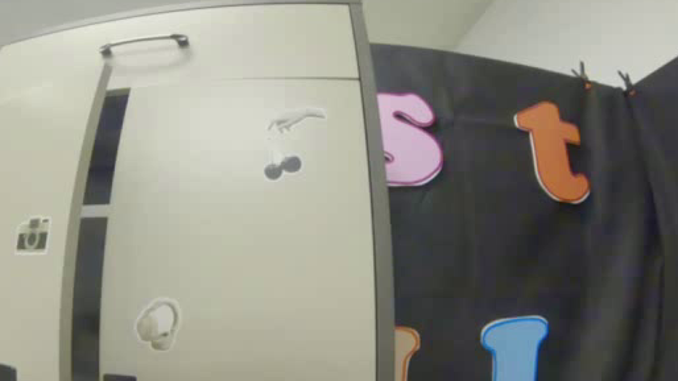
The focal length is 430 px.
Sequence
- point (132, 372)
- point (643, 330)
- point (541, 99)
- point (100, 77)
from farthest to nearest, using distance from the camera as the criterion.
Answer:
1. point (541, 99)
2. point (643, 330)
3. point (100, 77)
4. point (132, 372)

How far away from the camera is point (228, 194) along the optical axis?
387 mm

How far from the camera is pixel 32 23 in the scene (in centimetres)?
135.8

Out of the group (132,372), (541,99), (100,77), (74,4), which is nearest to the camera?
(132,372)

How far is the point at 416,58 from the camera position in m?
0.938

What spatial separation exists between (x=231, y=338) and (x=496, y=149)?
0.719 m

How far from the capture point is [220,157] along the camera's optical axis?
0.400 m

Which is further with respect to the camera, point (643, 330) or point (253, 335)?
point (643, 330)

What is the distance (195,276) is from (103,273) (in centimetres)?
9.4

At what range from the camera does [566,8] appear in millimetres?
1180

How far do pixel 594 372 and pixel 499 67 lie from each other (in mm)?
805

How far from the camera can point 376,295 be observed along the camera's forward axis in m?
0.367

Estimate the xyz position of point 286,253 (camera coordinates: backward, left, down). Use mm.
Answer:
(-373, 47, 65)

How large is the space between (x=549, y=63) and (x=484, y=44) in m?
0.485

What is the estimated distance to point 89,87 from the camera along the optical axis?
0.404 meters

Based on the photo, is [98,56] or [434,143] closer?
[98,56]

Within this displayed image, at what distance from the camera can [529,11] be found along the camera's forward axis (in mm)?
1386

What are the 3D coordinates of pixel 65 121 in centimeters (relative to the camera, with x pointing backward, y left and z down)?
(-38.0, 28.6, -9.6)

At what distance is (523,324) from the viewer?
74.5 cm

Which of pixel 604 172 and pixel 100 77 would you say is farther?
pixel 604 172

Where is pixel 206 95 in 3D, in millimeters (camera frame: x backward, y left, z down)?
(-424, 136, -118)

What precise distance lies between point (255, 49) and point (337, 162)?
187mm

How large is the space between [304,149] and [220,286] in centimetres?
17.0
